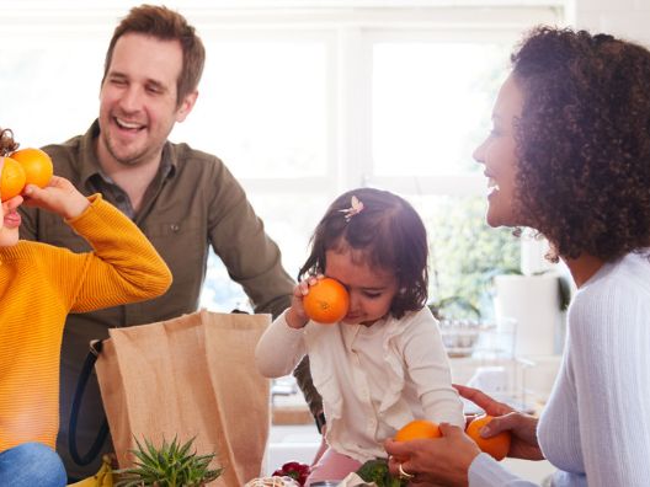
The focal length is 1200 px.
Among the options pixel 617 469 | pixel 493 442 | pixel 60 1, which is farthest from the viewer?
pixel 60 1

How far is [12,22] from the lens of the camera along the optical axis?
398 centimetres

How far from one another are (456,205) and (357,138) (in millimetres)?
412

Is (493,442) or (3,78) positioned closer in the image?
(493,442)

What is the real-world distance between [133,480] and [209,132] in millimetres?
2595

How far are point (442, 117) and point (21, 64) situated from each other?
1.44 metres

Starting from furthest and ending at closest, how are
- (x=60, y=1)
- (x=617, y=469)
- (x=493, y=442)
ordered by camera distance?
1. (x=60, y=1)
2. (x=493, y=442)
3. (x=617, y=469)

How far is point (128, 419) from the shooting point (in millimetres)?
1799

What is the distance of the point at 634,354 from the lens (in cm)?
130

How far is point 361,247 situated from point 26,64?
2.42 m

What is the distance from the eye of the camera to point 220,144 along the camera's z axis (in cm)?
406

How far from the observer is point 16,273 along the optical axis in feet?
6.04

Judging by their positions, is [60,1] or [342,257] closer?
[342,257]

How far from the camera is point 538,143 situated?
4.61 feet

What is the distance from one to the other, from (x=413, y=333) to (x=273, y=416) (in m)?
1.76

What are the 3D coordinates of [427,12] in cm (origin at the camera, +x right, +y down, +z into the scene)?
(34, -77, 403)

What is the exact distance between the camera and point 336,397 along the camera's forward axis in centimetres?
199

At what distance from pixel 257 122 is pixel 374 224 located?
2186 millimetres

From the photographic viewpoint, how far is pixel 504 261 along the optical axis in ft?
13.6

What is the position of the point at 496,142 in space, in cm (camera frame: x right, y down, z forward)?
(21, -13, 149)

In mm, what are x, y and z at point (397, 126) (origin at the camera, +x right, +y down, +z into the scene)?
(245, -401, 4123)

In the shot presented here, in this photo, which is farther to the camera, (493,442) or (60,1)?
(60,1)

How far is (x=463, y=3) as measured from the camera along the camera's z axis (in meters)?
4.03
